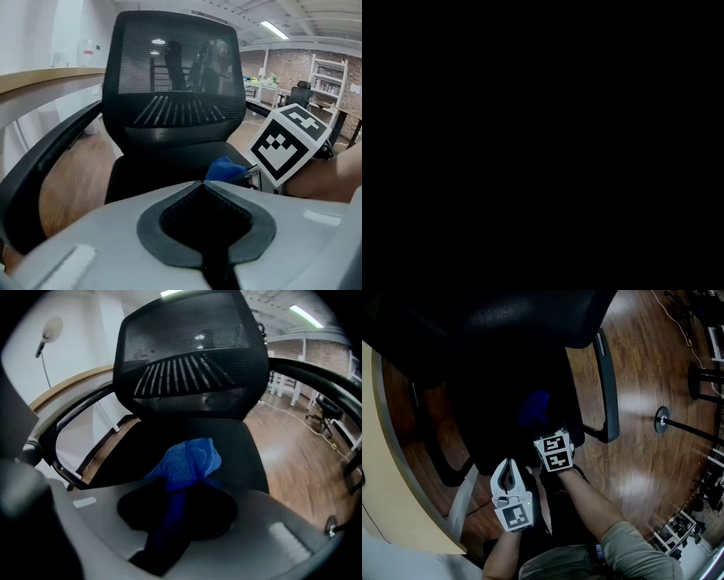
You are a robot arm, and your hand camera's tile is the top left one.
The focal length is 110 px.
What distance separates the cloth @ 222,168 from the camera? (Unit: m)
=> I'd estimate 0.247 meters.
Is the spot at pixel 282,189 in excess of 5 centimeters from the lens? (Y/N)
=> Y
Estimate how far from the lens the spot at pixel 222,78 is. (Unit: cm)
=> The spot at pixel 222,78 sits about 34.9 centimeters away.
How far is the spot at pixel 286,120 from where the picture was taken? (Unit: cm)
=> Roughly 8.3 centimeters.
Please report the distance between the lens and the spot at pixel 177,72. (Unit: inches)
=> The camera is 12.8 inches from the spot at pixel 177,72.
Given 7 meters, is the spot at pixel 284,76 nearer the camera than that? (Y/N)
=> Y
